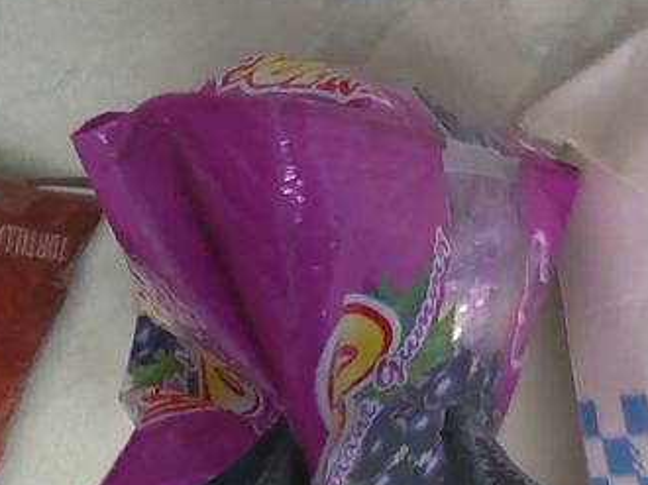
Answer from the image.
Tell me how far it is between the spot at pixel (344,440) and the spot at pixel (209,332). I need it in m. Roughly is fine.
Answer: 0.03 m
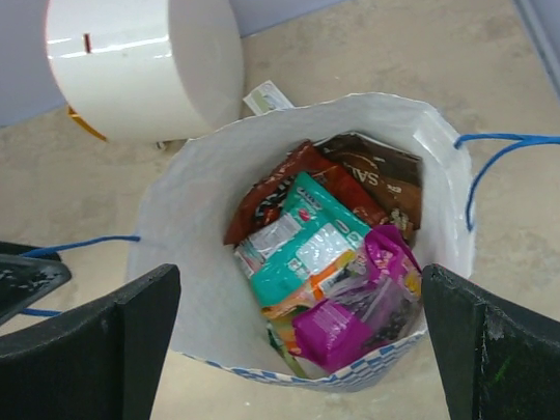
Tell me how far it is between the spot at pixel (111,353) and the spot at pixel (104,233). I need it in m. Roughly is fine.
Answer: 0.67 m
